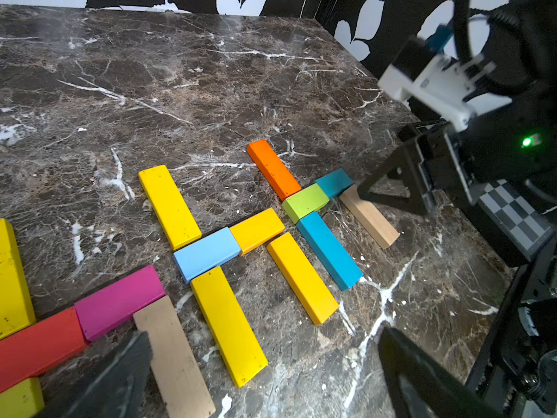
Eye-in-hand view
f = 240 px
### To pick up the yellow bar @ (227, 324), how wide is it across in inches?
The physical width of the yellow bar @ (227, 324) comes out to 1.2 in.

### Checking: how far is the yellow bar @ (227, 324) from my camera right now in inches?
The camera is separated from the yellow bar @ (227, 324) by 8.1 in.

